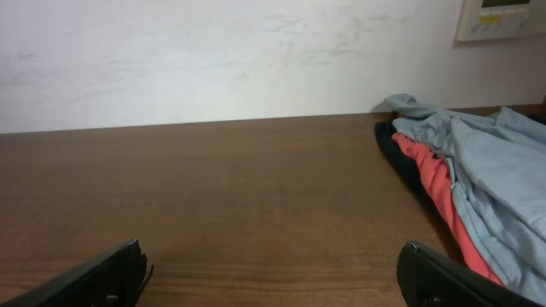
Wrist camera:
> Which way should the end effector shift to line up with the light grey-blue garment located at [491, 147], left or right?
Right
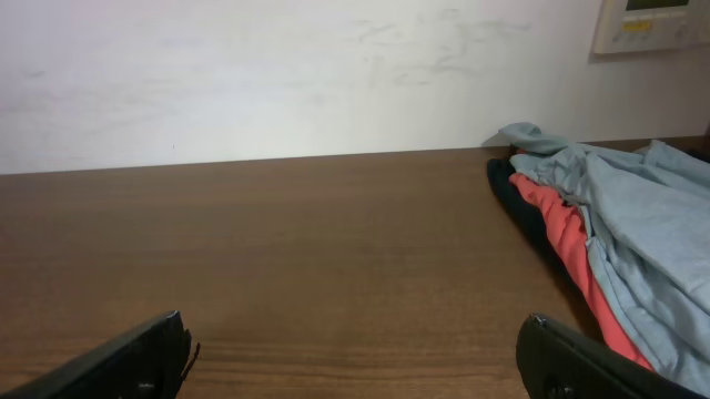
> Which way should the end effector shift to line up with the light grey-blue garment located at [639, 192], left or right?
Right
